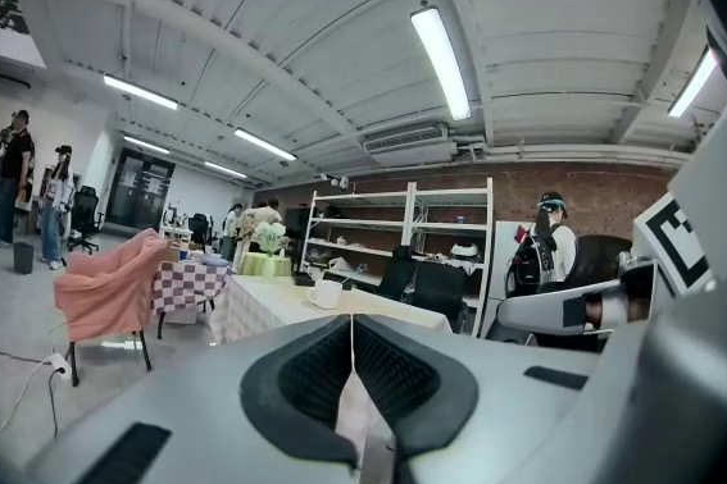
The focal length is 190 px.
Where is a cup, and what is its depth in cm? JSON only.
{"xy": [326, 295], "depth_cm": 63.9}
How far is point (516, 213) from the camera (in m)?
2.134
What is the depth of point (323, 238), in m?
4.065
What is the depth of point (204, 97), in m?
2.318
